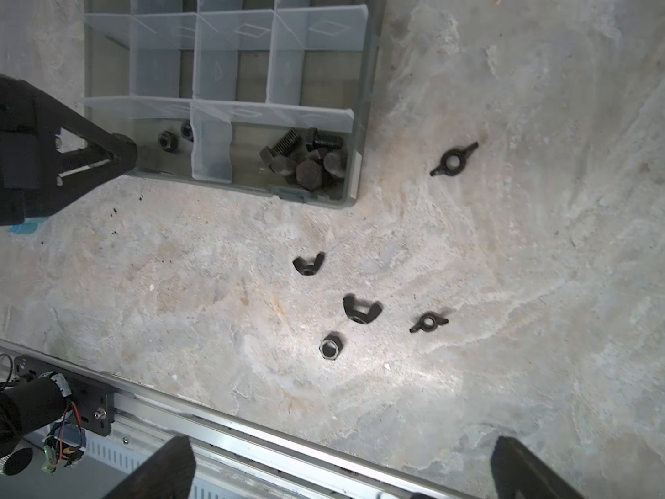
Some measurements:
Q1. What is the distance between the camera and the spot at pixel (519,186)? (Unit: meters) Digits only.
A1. 0.256

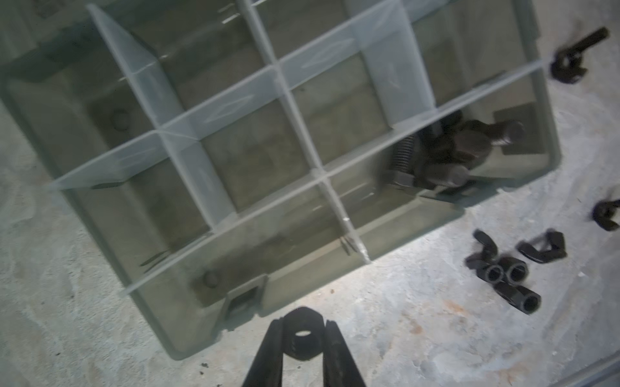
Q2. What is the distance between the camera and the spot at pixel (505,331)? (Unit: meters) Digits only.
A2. 0.220

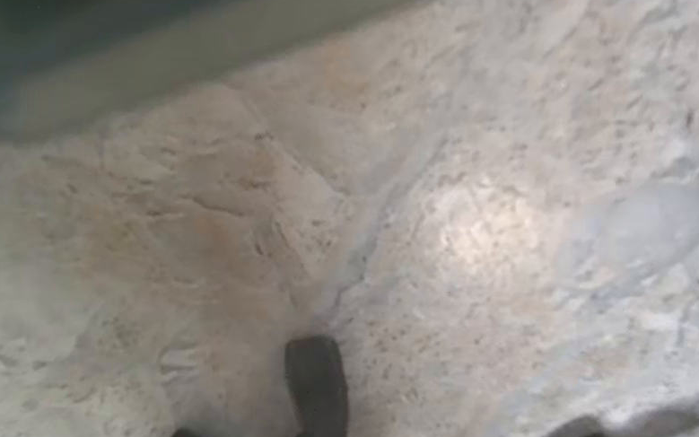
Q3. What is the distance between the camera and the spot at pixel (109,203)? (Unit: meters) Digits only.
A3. 0.078

